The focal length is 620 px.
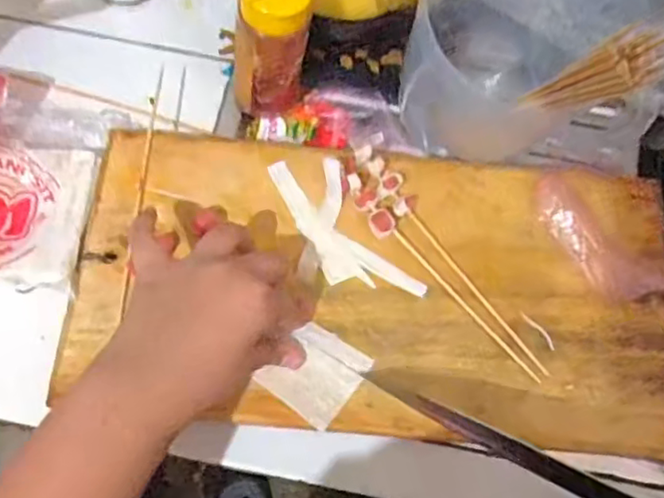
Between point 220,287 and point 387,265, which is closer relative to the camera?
point 220,287

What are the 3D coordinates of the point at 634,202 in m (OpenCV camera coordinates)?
(0.216, -0.033, 0.446)

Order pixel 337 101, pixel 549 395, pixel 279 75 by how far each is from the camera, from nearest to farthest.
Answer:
1. pixel 549 395
2. pixel 279 75
3. pixel 337 101

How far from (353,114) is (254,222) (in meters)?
0.13

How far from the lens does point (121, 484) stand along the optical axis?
293 mm

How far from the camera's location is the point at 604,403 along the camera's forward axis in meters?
0.39

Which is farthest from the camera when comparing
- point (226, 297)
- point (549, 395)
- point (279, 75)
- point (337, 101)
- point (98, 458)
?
point (337, 101)

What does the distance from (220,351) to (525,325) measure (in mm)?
202

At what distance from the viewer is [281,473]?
1.294ft

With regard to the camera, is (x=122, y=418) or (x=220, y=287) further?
(x=220, y=287)

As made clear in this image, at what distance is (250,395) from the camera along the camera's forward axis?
0.38 m

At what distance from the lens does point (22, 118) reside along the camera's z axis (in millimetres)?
437

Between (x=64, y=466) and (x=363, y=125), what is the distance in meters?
0.32

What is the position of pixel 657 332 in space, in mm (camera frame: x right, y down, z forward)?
(212, 54, 410)

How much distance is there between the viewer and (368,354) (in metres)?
0.39

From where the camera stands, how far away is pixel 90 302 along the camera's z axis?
1.300 ft

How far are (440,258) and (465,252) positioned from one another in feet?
0.06

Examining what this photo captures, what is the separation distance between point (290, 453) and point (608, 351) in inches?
8.46

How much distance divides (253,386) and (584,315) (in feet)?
0.72

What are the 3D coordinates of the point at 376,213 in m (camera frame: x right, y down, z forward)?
(0.030, -0.024, 0.418)

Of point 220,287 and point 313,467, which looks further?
point 313,467

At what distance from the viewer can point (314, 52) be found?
493mm

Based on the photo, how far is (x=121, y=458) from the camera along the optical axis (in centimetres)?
29.5
